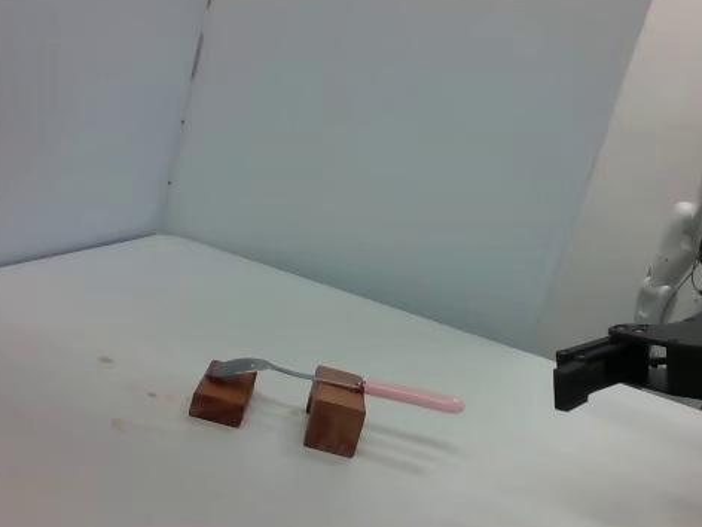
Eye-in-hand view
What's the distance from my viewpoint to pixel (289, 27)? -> 88.2cm
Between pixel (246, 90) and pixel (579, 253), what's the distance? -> 183.1cm
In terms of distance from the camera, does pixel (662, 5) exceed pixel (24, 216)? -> yes
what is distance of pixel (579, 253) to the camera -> 256.7cm
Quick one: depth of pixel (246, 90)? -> 89.7cm
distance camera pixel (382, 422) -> 58.3cm
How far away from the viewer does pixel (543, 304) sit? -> 88.0cm
